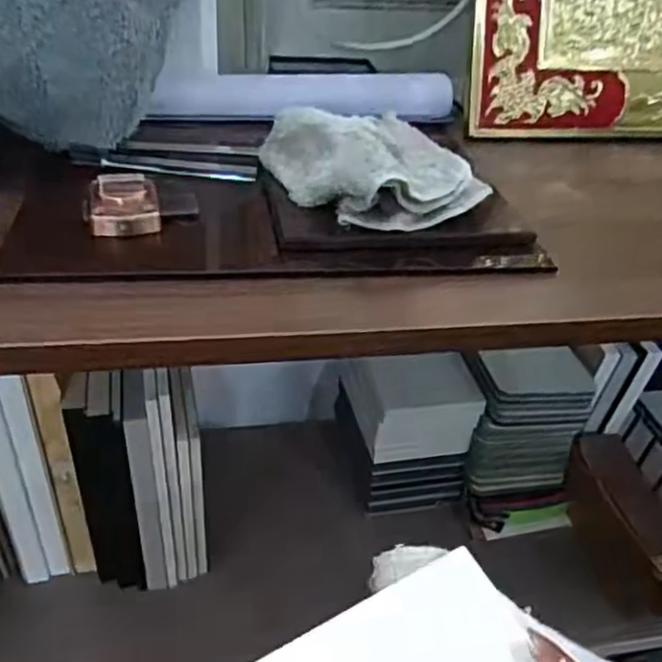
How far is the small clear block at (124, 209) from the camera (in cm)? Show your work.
Opposite edges: (87, 206), (160, 206)
True size ≈ 4.0 cm
Apparent size = 160 − 87 = 73 px
Focal length ≈ 660 px
Depth = focal length × true size ÷ apparent size = 660 × 4.0 ÷ 73 = 36.2 cm
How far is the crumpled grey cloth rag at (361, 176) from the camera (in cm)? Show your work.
Opposite edges: (262, 166), (485, 182)
True size ≈ 13.6 cm
Apparent size = √((485 − 262)² + (182 − 166)²) = 224 px
Depth = focal length × true size ÷ apparent size = 660 × 13.6 ÷ 224 = 40.1 cm
